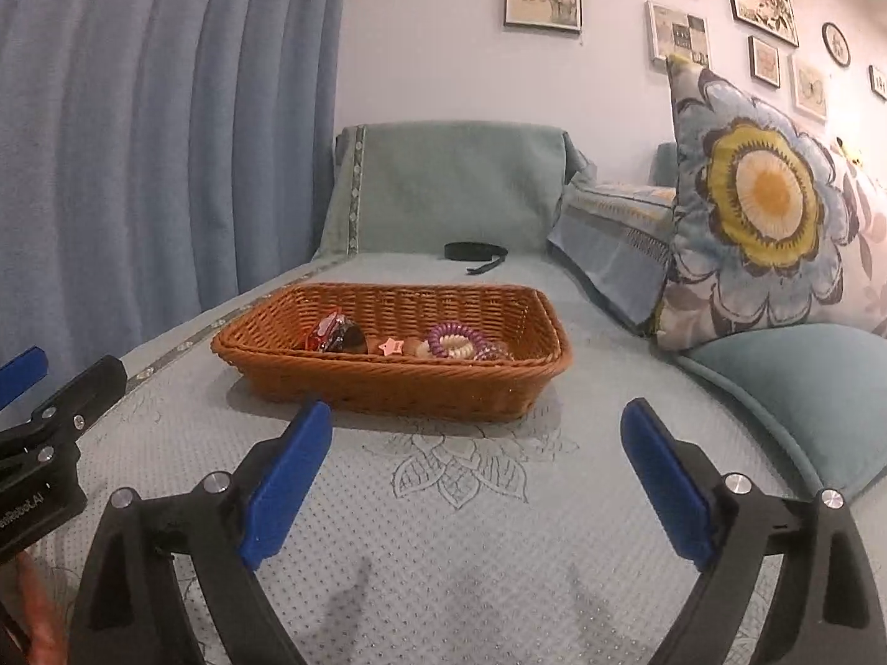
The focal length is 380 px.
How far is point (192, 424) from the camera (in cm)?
24.3
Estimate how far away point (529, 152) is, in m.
1.185
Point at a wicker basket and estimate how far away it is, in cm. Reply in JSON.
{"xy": [406, 388], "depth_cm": 26.7}
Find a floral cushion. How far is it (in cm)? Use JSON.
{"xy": [786, 233], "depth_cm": 33.0}
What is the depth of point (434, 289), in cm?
42.2
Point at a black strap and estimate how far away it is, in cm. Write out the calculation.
Position in the image: (462, 250)
Edges: (446, 258), (505, 258)
Size in pixels = 505 - 446 = 59 px
Actual size ~ 17.1 cm
Distance from the camera = focal length * actual size / size in pixels = 380 * 17.1 / 59 = 110.1 cm
